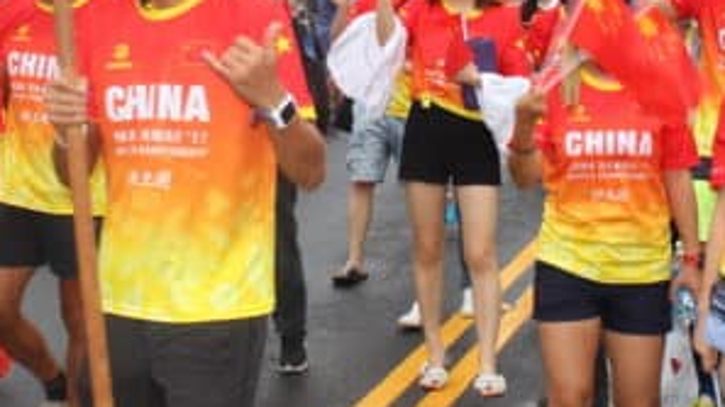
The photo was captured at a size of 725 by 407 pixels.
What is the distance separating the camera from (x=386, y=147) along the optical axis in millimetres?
8529

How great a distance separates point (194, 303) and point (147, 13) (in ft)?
2.44

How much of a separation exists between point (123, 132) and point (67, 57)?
0.36 metres

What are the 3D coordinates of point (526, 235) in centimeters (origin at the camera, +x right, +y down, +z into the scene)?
(114, 22, 1051)

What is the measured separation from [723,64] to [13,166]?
9.74 ft

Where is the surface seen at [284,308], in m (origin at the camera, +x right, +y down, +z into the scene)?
(-0.36, 0.48, 6.91)

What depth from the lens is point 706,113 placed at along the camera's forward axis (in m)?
6.43

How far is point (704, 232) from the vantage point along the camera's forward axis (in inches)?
262

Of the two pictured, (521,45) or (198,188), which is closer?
(198,188)

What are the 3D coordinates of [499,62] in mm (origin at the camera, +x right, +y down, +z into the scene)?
(599, -621, 6600)

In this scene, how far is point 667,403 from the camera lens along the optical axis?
6775 millimetres

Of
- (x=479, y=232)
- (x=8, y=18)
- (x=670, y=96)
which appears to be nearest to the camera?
(x=670, y=96)

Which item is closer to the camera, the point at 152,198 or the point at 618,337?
the point at 152,198

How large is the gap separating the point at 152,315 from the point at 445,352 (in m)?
3.90

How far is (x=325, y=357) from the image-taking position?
291 inches

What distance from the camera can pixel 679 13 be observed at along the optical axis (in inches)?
258

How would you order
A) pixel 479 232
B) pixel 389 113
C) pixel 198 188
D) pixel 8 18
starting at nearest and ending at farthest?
pixel 198 188
pixel 8 18
pixel 479 232
pixel 389 113

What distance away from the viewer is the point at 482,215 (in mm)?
6785

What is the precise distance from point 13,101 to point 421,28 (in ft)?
6.69

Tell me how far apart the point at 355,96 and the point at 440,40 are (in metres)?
1.35

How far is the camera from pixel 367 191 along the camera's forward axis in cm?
882

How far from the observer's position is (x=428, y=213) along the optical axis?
6.94 meters

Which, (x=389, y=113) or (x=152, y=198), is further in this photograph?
(x=389, y=113)
